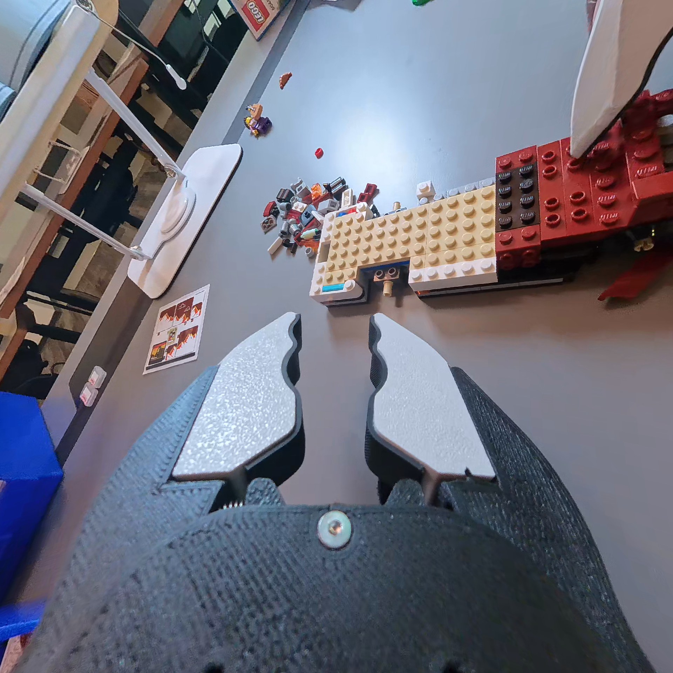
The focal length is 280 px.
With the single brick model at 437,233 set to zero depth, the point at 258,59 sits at 28.5 centimetres.
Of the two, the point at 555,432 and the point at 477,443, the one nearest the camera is the point at 477,443.
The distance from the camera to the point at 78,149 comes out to 127.1 centimetres.
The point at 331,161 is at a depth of 24.9 centimetres.
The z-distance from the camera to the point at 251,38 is 48.2 centimetres.
